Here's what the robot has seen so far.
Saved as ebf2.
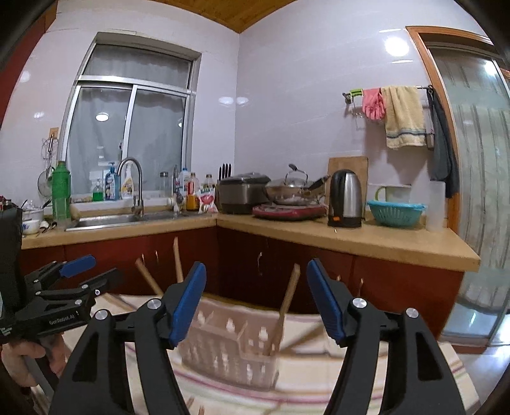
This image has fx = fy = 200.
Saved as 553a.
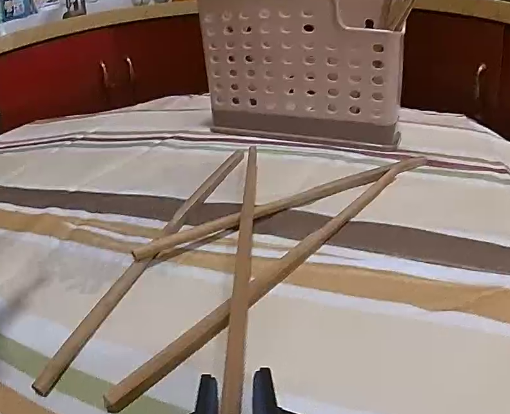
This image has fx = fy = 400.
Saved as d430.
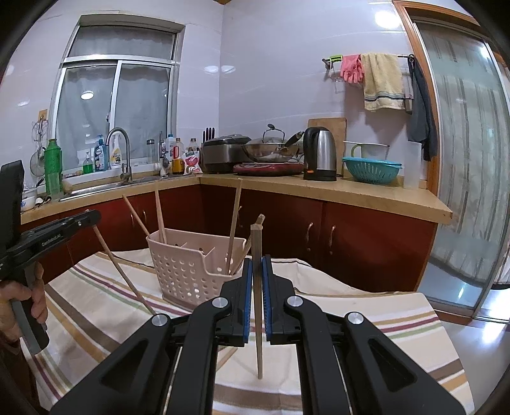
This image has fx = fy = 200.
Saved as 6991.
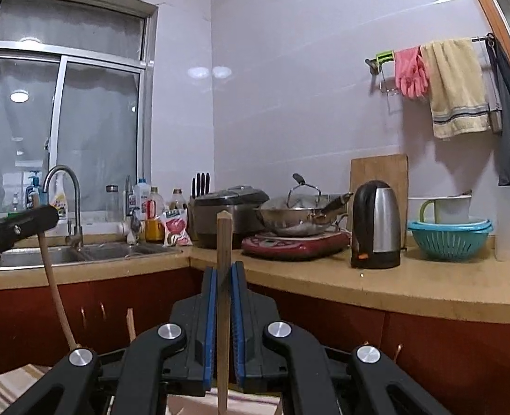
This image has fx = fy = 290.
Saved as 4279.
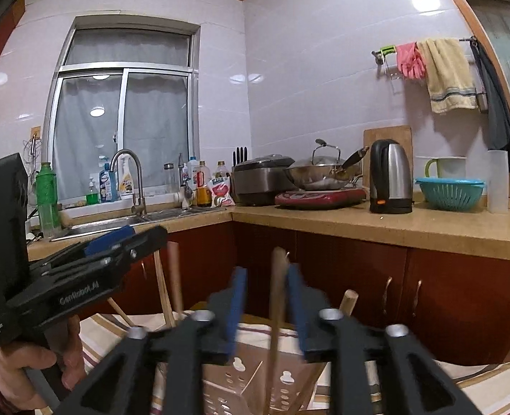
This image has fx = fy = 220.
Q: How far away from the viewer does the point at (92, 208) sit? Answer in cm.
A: 104.3
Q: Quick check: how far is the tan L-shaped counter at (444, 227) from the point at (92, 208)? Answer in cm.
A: 155.0
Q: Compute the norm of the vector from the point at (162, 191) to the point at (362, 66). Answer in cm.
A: 146.7
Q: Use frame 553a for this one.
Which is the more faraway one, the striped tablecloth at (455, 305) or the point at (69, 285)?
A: point at (69, 285)
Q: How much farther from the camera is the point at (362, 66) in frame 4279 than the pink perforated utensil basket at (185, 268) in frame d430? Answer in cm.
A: 59.2
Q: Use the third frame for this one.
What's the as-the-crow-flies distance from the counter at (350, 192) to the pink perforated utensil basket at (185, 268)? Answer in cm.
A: 49.8
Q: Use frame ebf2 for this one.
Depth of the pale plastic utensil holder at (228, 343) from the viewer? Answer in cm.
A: 22.7
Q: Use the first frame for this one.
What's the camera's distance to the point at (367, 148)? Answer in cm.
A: 95.2
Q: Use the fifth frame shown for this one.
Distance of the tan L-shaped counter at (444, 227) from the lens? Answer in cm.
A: 35.9
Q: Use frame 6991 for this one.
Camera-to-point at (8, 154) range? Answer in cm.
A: 107.9
